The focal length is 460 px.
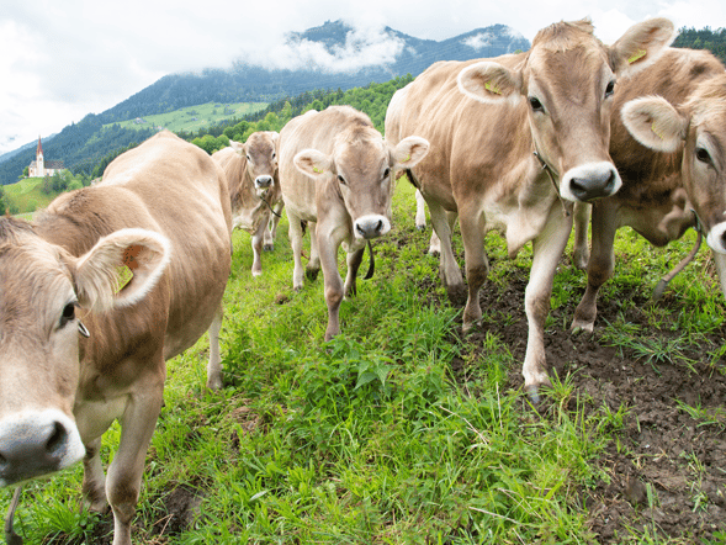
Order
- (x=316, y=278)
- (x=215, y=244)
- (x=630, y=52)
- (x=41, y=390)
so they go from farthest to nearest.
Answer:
(x=316, y=278) > (x=215, y=244) > (x=630, y=52) > (x=41, y=390)

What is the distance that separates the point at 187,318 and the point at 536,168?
2.84 metres

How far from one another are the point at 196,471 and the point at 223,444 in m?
0.29

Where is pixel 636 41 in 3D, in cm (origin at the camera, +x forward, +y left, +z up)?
(314, -187, 158)

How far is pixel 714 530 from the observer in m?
2.15

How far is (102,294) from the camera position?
2.17 metres

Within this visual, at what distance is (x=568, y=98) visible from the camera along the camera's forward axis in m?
2.82

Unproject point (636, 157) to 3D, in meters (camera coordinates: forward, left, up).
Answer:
(3.43, -2.05, 0.86)

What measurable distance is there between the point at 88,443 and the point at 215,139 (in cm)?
5615

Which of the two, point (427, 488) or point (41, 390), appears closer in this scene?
point (41, 390)

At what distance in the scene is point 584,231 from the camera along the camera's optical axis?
193 inches

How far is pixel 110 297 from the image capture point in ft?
7.24

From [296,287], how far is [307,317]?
4.89 feet

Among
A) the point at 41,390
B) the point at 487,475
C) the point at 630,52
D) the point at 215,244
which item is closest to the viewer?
the point at 41,390

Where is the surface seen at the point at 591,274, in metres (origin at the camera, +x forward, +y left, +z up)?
(3.70, -1.84, -0.01)

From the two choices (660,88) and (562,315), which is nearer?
(660,88)

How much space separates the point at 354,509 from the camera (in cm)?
270

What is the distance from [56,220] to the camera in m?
2.56

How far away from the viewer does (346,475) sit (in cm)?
293

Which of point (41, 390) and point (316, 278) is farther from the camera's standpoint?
point (316, 278)

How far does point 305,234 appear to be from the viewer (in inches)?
383

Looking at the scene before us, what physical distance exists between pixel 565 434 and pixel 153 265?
2.50 metres

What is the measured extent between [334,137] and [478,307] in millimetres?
2731
